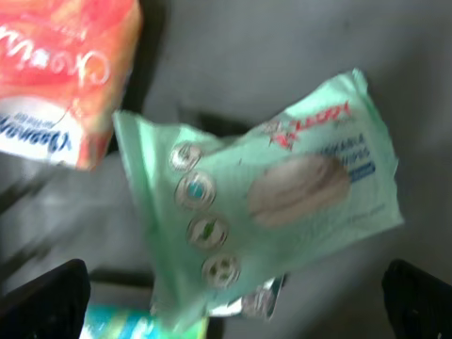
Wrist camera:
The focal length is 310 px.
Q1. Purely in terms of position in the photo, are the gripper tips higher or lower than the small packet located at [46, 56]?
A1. Lower.

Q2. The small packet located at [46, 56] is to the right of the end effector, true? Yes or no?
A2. No.

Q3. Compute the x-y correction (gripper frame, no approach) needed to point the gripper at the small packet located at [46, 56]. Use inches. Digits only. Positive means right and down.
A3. (-2.7, -2.4)

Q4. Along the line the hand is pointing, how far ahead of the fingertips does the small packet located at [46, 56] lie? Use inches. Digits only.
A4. 1.9

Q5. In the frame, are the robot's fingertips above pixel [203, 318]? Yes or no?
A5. Yes.

